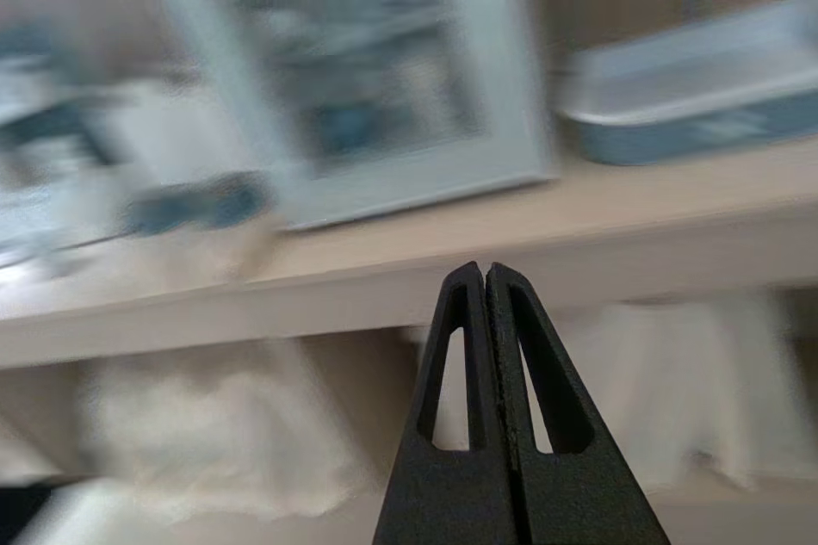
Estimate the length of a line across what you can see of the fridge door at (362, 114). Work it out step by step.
True span ≈ 38.9 cm
Edge pixels: (235, 114), (547, 114)
Apparent span = 547 - 235 = 312 px
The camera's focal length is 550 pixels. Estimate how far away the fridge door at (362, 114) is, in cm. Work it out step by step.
Depth = focal length · true span / apparent span = 550 · 38.9 / 312 = 68.6 cm
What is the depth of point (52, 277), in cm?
102.3
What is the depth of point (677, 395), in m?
0.795
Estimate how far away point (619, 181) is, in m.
0.630
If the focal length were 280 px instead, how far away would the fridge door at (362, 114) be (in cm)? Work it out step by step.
Depth = focal length · true span / apparent span = 280 · 38.9 / 312 = 34.9 cm
